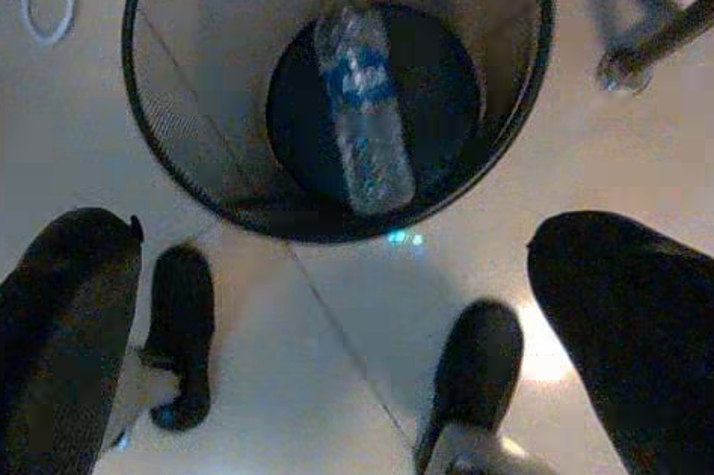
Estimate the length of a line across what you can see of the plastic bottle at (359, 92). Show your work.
Physical size ≈ 5.3 cm
Endpoints: (329, 99), (393, 85)
Size in pixels = √((393 - 329)² + (99 - 85)²) = 66 px
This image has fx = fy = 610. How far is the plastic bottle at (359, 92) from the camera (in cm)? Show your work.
Depth = focal length × physical size / size in pixels = 610 × 5.3 / 66 = 49.0 cm
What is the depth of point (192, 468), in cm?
62.3
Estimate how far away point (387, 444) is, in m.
0.573
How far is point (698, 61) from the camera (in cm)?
51.9
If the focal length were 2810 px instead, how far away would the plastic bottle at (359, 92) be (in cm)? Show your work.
Depth = focal length × physical size / size in pixels = 2810 × 5.3 / 66 = 225.7 cm
